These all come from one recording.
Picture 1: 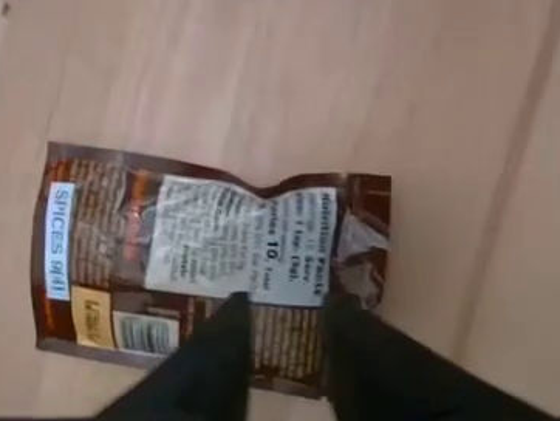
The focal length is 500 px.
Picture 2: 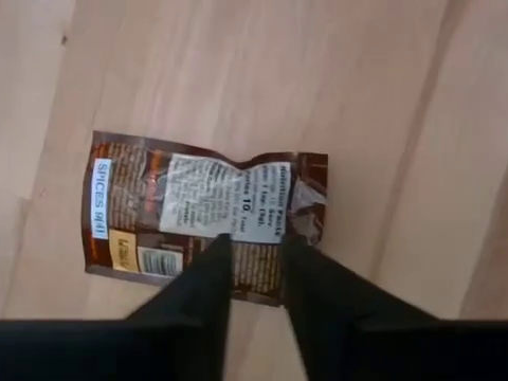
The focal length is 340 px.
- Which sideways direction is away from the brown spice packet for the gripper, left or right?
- right
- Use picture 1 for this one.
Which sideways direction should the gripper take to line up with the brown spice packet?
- left
